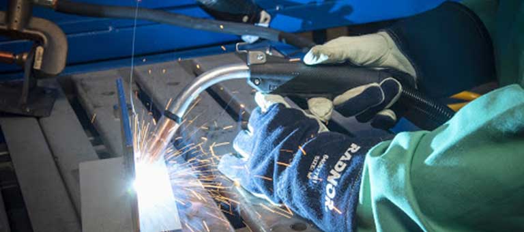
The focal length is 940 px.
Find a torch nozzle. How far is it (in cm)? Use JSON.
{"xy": [185, 102], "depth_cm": 138.0}
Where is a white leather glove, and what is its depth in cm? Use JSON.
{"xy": [365, 94], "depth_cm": 138.6}
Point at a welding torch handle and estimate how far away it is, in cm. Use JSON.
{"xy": [342, 83], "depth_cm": 139.3}
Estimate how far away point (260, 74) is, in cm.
138.2
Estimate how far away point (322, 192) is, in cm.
117.1
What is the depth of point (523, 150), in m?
0.980
